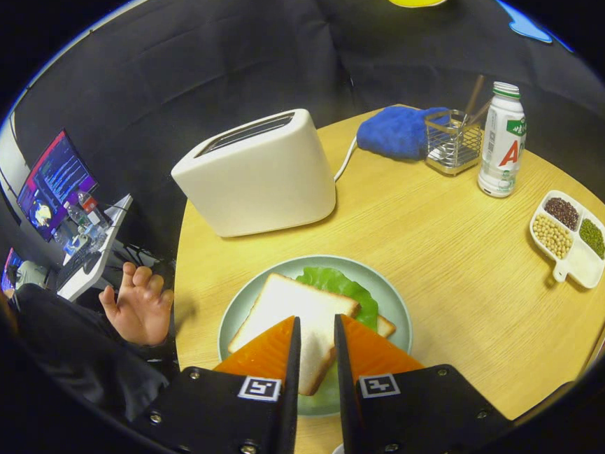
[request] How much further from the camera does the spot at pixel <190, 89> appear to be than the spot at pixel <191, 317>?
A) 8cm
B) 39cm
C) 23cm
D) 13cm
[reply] B) 39cm
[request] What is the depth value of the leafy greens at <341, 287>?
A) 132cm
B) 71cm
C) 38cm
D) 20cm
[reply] D) 20cm
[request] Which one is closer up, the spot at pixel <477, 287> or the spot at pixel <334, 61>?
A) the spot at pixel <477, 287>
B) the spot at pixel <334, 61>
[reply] A) the spot at pixel <477, 287>
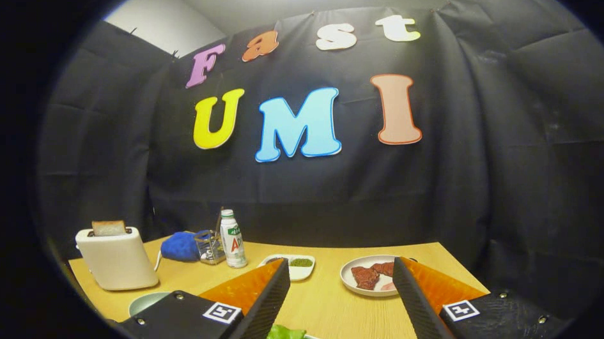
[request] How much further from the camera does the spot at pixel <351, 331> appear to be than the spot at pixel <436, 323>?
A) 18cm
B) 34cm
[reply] A) 18cm
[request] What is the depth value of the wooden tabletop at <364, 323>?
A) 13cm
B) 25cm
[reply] B) 25cm
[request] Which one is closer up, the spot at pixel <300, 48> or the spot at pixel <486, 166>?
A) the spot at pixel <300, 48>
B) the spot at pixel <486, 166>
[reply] B) the spot at pixel <486, 166>
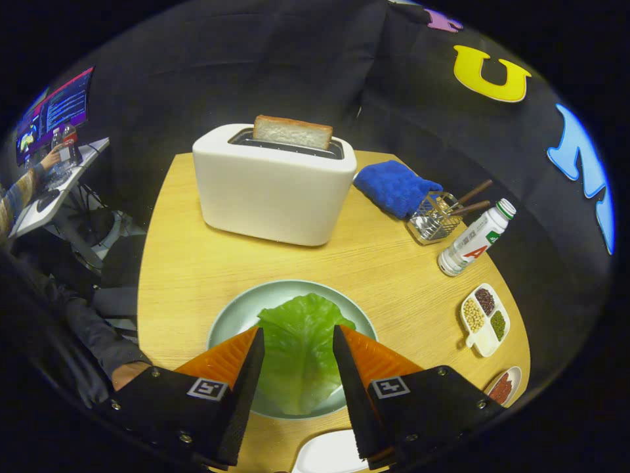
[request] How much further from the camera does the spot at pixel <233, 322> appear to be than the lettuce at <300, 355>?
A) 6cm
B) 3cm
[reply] B) 3cm
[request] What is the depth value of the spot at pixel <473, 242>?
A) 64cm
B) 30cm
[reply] B) 30cm
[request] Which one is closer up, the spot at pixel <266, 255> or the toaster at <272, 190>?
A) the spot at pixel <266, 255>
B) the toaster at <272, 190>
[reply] B) the toaster at <272, 190>
